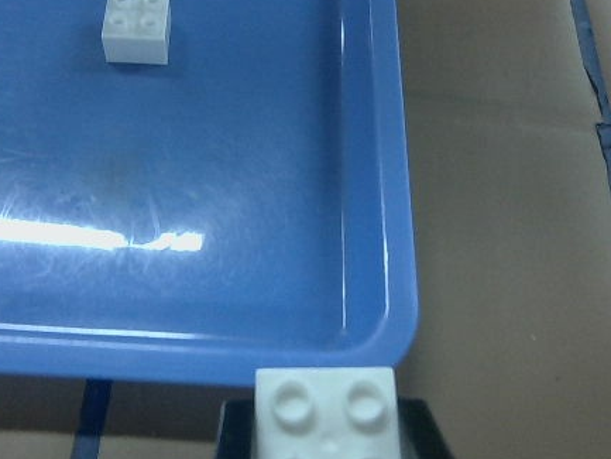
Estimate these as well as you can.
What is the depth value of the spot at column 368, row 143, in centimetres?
30.4
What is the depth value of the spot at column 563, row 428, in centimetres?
27.8
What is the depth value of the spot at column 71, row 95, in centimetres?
32.9
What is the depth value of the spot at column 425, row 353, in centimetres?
28.6
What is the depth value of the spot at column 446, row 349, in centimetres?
28.8
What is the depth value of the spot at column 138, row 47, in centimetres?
33.1
